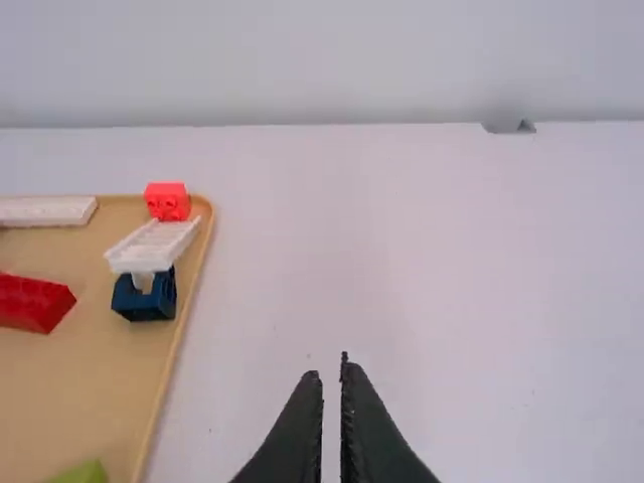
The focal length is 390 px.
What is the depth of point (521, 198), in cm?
40.1
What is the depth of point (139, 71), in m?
0.496
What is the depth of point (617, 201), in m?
0.397
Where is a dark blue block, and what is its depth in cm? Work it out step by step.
Pixel: (145, 297)
Edge pixels: (112, 298), (176, 293)
Span in pixels = √((176 − 112)² + (298 − 293)²) = 64 px
True span ≈ 4.2 cm
Distance from the camera = focal length × true span ÷ span in pixels = 390 × 4.2 ÷ 64 = 25.6 cm
